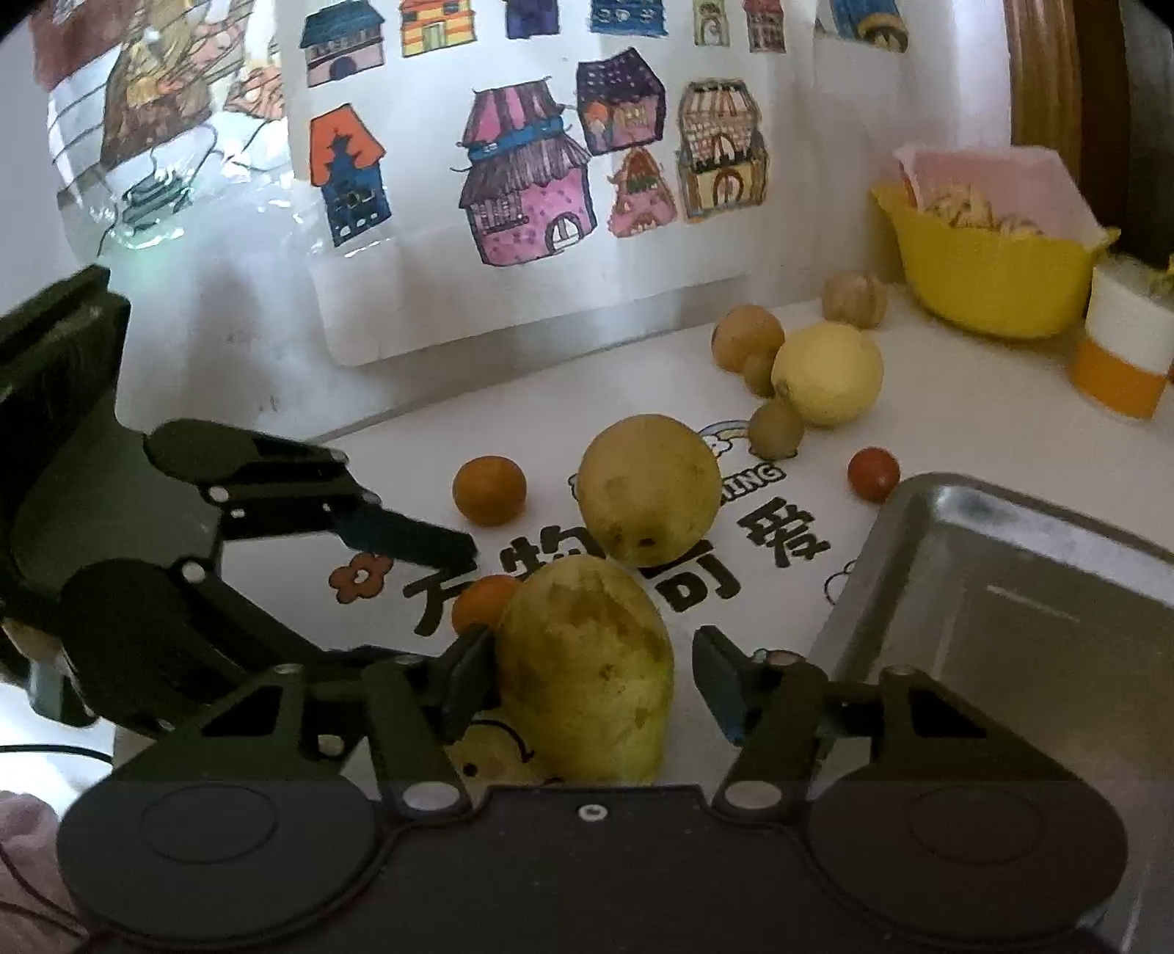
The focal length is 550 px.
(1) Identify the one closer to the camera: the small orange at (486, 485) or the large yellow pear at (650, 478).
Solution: large yellow pear
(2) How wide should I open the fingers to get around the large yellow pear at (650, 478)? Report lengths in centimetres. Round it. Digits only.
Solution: 5
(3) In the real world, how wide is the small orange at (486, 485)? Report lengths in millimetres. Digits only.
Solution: 33
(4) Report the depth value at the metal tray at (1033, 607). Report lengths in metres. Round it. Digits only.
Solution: 0.17
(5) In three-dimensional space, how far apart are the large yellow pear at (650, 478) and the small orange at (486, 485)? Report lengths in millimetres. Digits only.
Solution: 81
